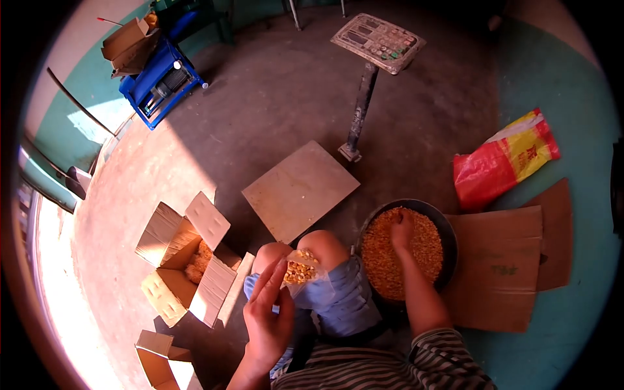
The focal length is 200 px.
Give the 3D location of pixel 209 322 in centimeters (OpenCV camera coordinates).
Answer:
(-39.3, 45.7, 49.4)

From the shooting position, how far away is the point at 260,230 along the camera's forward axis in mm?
795

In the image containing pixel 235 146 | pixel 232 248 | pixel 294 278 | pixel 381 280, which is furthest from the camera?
pixel 235 146

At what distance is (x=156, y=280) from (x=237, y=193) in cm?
59.8

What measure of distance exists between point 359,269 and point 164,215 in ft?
2.380

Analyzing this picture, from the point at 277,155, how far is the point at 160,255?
78.4cm

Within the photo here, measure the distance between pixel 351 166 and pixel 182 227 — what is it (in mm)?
846

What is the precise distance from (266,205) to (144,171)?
42.97 inches

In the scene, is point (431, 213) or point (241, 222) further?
point (241, 222)

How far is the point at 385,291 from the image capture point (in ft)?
1.684

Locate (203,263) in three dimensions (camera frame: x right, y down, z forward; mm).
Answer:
(-562, 347, 774)

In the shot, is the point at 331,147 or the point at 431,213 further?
the point at 331,147

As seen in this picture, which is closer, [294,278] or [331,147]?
[294,278]

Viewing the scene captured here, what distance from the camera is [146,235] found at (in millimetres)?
533

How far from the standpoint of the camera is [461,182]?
0.923 meters

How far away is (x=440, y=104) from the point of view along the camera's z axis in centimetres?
129.2

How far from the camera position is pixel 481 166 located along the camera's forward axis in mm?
847

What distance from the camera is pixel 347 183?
860 millimetres

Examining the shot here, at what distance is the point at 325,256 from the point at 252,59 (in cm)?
174.7

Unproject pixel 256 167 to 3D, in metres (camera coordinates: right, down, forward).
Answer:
(-0.358, -0.118, 1.033)

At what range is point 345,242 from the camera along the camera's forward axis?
873 mm

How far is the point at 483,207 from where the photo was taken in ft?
2.651

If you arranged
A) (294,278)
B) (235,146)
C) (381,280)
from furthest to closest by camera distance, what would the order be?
(235,146) > (381,280) > (294,278)
